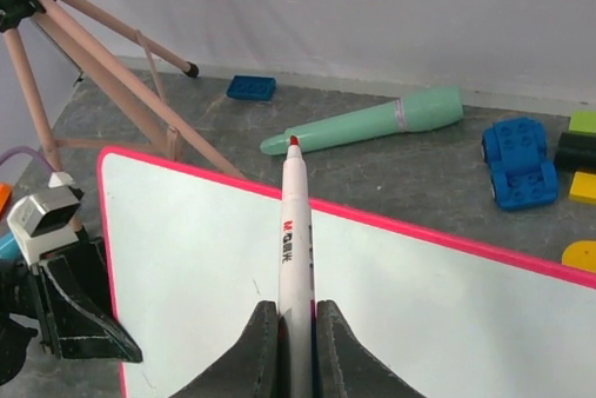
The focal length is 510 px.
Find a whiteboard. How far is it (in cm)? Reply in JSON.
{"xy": [500, 327], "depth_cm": 25.2}
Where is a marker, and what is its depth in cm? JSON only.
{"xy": [295, 297], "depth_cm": 13.3}
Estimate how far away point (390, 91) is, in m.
0.617
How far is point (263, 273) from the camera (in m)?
0.333
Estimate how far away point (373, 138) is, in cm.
58.9
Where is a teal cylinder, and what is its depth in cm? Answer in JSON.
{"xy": [427, 110], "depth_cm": 53.8}
